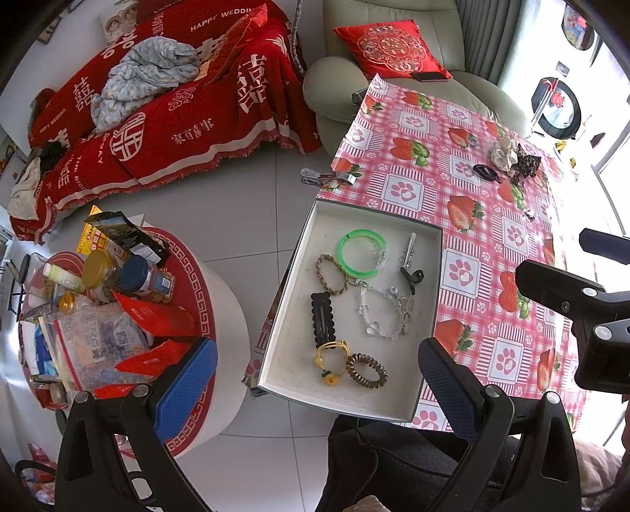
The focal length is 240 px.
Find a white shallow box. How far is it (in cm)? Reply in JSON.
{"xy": [289, 374], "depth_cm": 31.2}
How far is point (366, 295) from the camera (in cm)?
34.2
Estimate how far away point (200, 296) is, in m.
0.576
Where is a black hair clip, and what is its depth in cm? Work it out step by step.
Position in the image: (322, 310)
Edges: (320, 292), (325, 342)
Apparent size = sqrt((325 - 320)^2 + (342 - 292)^2) = 50 px
Actual size: about 7.0 cm
Distance = focal length * actual size / apparent size = 240 * 7.0 / 50 = 33.6 cm
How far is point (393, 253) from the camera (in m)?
0.362
